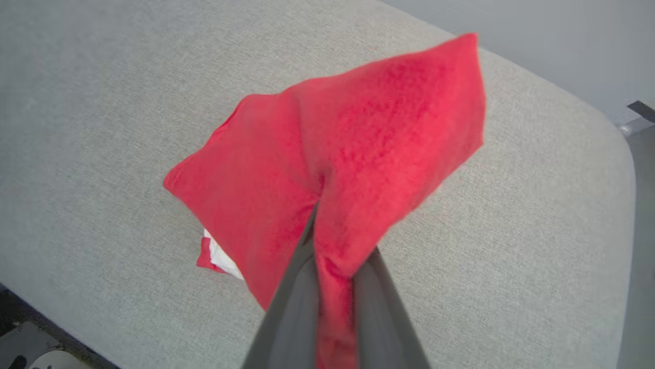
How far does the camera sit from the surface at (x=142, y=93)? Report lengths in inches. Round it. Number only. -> 10
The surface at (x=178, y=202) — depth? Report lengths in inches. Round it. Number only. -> 9
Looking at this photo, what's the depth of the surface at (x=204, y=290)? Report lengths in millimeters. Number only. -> 216
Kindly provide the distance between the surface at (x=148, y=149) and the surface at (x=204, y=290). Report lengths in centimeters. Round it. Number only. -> 14
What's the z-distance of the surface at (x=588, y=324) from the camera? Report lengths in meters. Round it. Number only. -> 0.23
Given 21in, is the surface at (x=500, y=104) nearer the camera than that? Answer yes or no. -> yes
